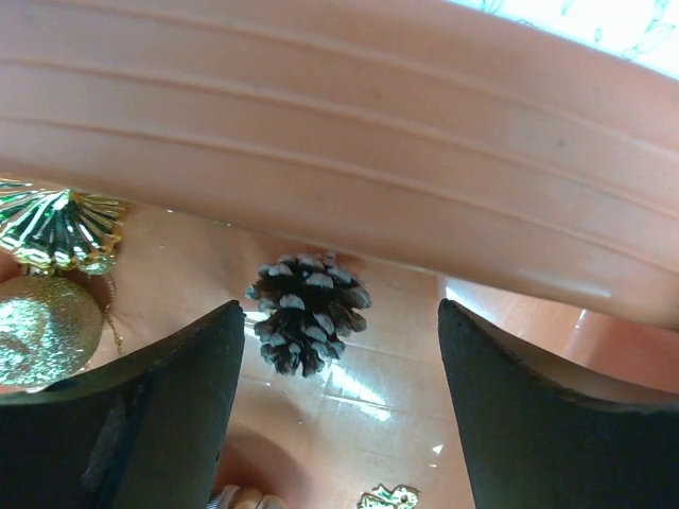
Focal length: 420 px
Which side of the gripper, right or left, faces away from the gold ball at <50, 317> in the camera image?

Right.

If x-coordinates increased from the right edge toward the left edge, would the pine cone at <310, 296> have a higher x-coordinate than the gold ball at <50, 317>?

No.

